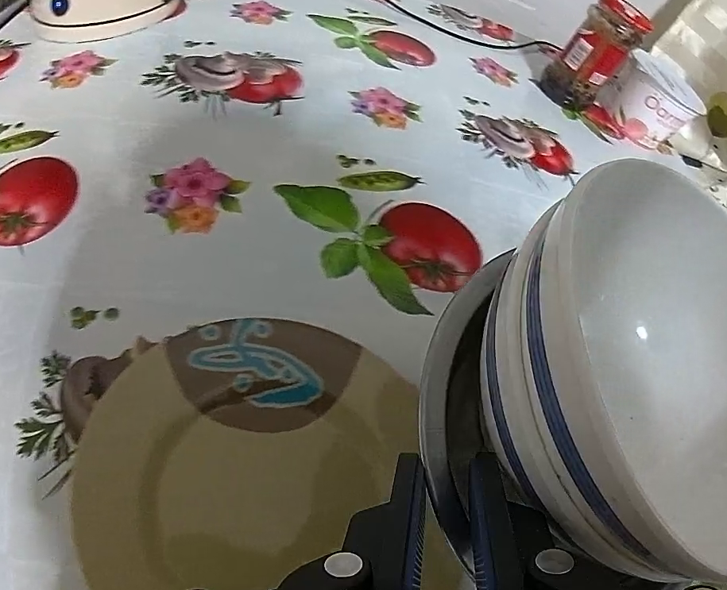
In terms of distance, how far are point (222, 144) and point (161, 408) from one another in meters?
0.18

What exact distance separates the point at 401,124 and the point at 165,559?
0.32 m

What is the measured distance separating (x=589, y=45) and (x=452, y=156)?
224 mm

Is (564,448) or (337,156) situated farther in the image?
(337,156)

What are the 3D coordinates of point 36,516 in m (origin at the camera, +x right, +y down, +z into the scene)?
(-0.140, 0.084, 0.154)

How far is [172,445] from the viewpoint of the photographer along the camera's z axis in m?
0.17

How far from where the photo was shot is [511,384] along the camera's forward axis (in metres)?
0.09

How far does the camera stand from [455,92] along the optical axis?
1.333 feet

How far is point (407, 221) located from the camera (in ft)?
0.97

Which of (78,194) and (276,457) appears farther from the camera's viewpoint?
(78,194)

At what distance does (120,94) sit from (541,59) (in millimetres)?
477

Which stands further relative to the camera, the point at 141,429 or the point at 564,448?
the point at 141,429

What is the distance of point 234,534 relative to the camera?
158mm

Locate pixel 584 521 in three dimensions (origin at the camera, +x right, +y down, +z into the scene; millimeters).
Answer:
(41, 43, 79)

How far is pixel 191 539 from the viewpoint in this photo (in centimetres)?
15.1

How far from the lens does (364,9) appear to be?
45.9cm

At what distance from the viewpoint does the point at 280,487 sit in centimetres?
17.2

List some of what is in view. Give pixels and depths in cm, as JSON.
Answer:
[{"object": "counter", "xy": [255, 256], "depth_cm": 25.0}, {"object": "tan plate", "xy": [223, 487], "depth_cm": 16.6}]
